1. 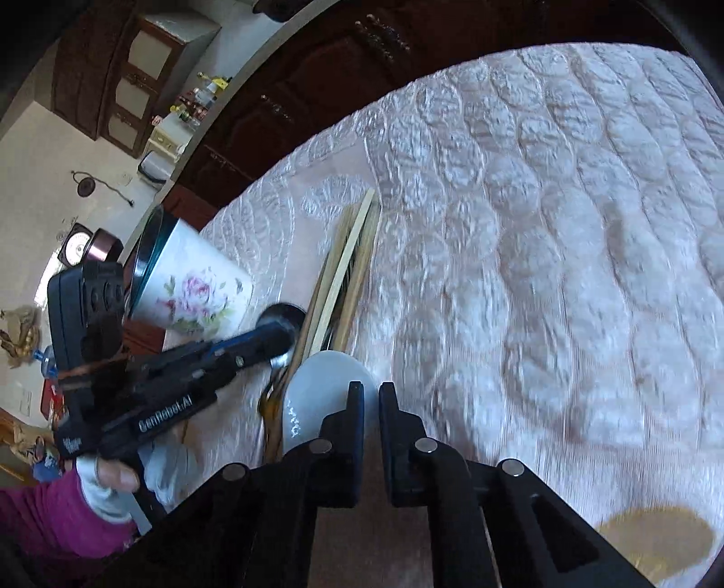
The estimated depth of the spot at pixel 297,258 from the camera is 0.228 meters.
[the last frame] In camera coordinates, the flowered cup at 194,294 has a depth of 0.231 meters.
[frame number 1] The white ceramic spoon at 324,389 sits 0.129 meters from the camera.
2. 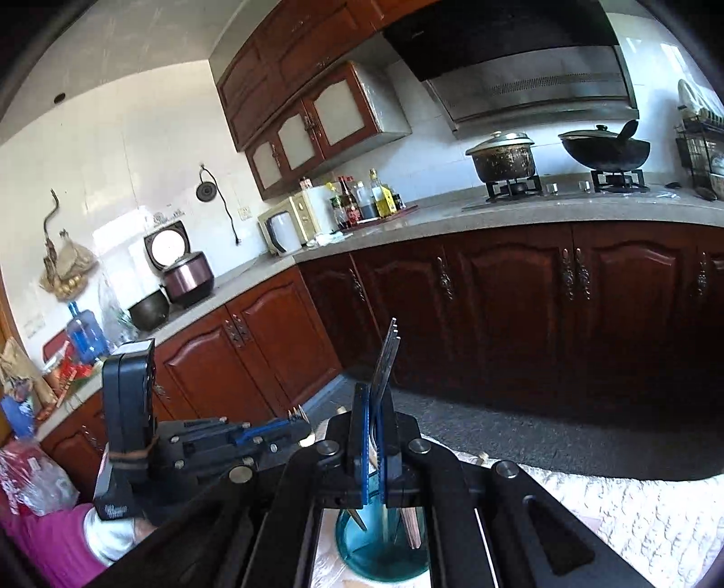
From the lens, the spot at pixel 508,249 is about 0.693 meters away.
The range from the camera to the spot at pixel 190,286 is 1.058 meters.
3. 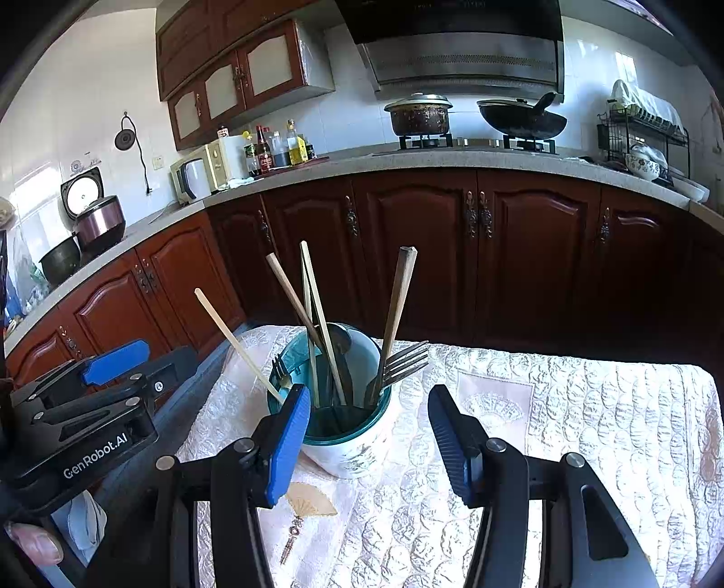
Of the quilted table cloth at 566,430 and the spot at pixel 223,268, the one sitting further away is the spot at pixel 223,268.
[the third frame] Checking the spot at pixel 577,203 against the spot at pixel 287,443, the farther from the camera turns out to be the spot at pixel 577,203.
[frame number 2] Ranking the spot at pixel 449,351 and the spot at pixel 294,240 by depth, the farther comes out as the spot at pixel 294,240.
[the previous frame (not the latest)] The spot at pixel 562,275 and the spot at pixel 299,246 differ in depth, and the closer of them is the spot at pixel 562,275.
